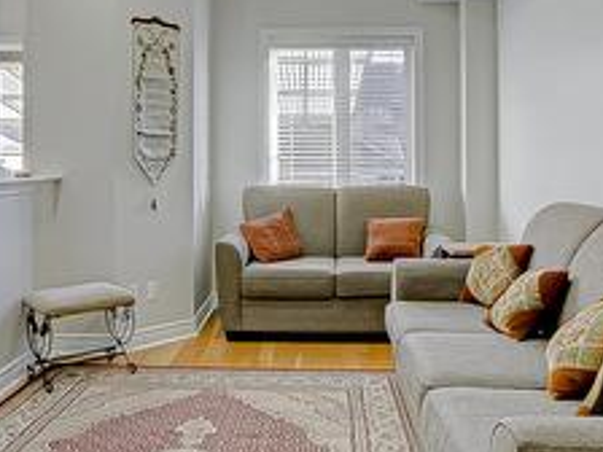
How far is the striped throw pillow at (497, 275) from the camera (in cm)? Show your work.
Edge pixels: (524, 244), (468, 301)
Actual size ≈ 37.8 cm
Size in pixels = √((524 - 468)² + (301 - 244)²) = 80 px
Focal length ≈ 790 px
Depth = focal length · actual size / size in pixels = 790 · 37.8 / 80 = 373.3 cm
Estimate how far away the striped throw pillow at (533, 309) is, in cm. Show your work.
Edge pixels: (559, 268), (505, 336)
Actual size ≈ 33.8 cm
Size in pixels = √((559 - 505)² + (336 - 268)²) = 87 px
Depth = focal length · actual size / size in pixels = 790 · 33.8 / 87 = 306.9 cm
